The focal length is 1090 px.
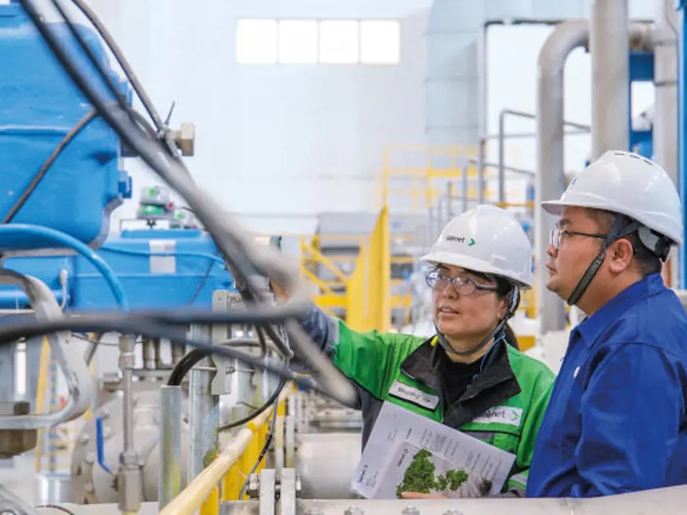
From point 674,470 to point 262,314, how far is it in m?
1.35

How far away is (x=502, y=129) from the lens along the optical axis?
8350mm

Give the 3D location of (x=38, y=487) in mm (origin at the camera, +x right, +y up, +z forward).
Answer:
(-2457, -1855, 8884)

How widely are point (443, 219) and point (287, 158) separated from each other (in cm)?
647

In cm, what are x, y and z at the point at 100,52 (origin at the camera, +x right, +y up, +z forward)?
(-45, 38, 203)

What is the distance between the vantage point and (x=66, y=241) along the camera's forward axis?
218 cm

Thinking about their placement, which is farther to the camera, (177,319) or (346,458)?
(346,458)

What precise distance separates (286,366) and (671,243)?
939 millimetres

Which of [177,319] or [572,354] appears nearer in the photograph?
[177,319]

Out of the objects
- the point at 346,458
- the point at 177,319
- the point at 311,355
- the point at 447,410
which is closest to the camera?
the point at 177,319

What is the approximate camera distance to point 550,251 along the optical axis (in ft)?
7.64

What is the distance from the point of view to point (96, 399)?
6.60m

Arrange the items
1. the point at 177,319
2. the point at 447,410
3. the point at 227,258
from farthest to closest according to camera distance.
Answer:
the point at 447,410, the point at 227,258, the point at 177,319

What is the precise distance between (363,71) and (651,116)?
9.83 metres

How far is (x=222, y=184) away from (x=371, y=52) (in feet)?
10.8

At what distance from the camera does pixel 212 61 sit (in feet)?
56.8

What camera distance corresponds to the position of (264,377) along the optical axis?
368 centimetres

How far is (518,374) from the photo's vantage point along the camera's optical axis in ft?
8.80

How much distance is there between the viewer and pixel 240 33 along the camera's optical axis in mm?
17384

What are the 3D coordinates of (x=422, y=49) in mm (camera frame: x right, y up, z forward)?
(1293, 3377, 17773)

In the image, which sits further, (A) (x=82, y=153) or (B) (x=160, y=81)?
(B) (x=160, y=81)

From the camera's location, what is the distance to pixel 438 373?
107 inches

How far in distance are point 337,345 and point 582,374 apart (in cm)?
81
